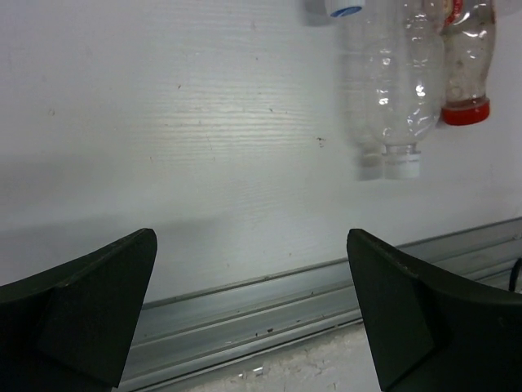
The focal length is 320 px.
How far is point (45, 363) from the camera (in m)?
0.076
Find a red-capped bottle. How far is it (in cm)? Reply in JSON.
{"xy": [466, 57], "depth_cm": 28.5}
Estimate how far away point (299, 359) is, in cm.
30.0
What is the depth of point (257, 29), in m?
0.245
